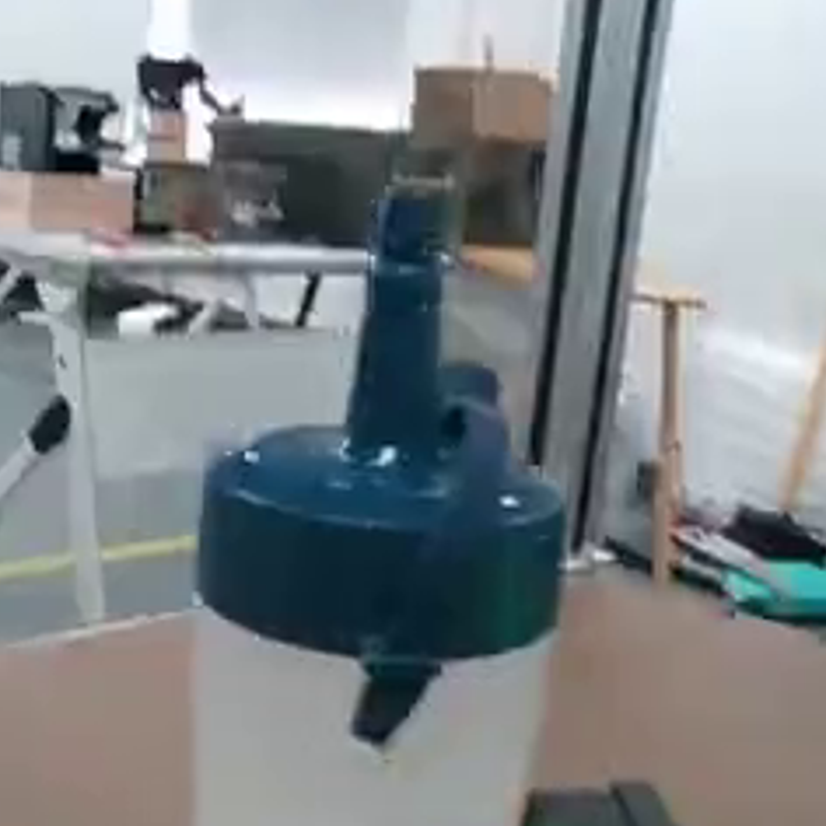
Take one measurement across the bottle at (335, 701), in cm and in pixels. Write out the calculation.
Physical size ≈ 4.9 cm
Edge pixels: (194, 690), (540, 717)
Size in the image = √((540 - 194)² + (717 - 690)²) = 347 px
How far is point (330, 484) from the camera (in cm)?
18.2
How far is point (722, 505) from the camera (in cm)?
353.9
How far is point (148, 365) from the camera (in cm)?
239.6
